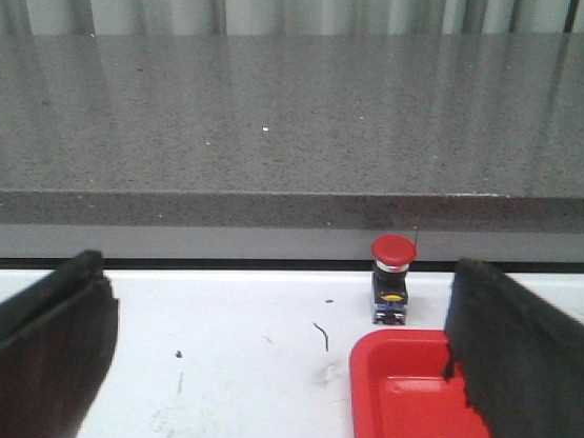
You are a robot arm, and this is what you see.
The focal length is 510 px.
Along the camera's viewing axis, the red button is 18 inches out.
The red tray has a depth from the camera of 16 inches.
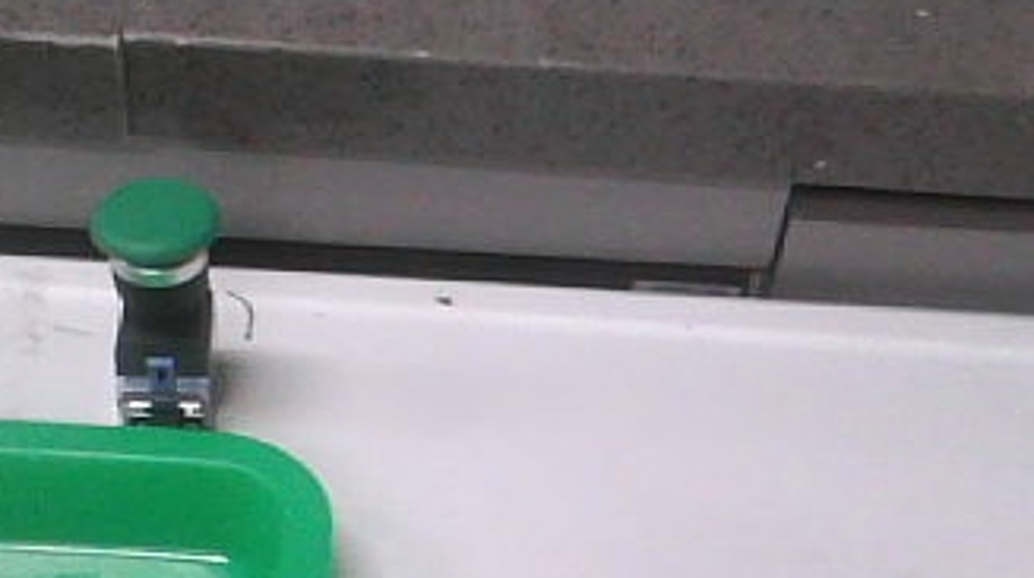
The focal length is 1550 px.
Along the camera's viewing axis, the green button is 18 inches out.
